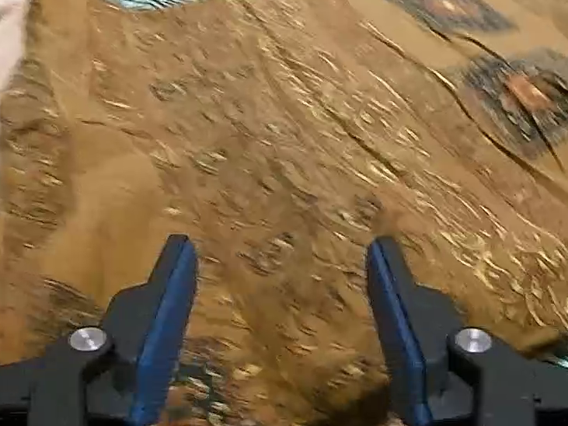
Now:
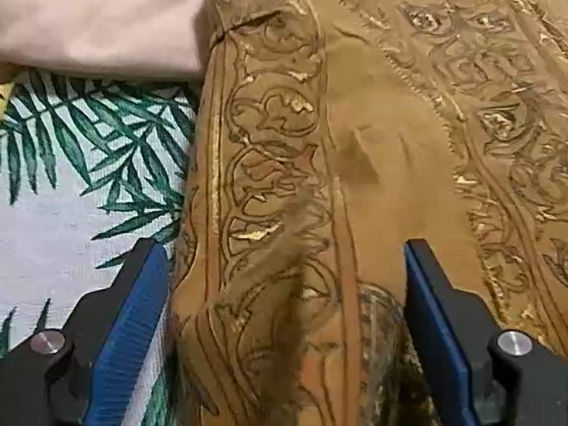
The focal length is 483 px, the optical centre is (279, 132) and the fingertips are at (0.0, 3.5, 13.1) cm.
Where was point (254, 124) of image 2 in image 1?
[22, 201]
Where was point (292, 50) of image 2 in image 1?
[47, 145]
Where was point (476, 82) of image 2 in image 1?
[202, 131]
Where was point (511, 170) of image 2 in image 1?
[213, 196]
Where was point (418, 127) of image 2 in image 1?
[132, 180]
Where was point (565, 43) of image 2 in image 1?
[305, 74]
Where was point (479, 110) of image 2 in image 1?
[197, 154]
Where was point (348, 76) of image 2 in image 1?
[90, 153]
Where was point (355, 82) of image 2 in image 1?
[96, 156]
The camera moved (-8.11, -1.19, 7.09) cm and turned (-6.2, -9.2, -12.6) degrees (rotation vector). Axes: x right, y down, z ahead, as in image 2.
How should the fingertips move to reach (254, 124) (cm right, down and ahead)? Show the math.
Match in image 1: (22, 201)
Lens distortion: too large to triangulate
Estimated depth: about 13.6 cm
Right of the camera = (x - centre x) * depth / focal length = (254 - 279) * 13.6 / 483 = -0.7 cm
Down from the camera = (y - centre y) * depth / focal length = (124 - 132) * 13.6 / 483 = -0.2 cm
From the fingertips = (right, down, depth) - fingertips = (-0.7, -0.2, 13.6) - (0.0, 3.5, 13.1) = (-0.7, -3.7, 0.5) cm
Between the fingers? no
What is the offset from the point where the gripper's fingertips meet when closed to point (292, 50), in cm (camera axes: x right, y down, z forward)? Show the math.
Match in image 1: (47, 145)
Lens distortion: too large to triangulate
Estimated depth: about 15.5 cm
Right of the camera = (x - centre x) * depth / focal length = (292 - 279) * 15.5 / 483 = 0.4 cm
Down from the camera = (y - centre y) * depth / focal length = (50 - 132) * 15.5 / 483 = -2.6 cm
From the fingertips = (right, down, depth) - fingertips = (0.4, -2.6, 15.5) - (0.0, 3.5, 13.1) = (0.4, -6.1, 2.4) cm
Between the fingers? no
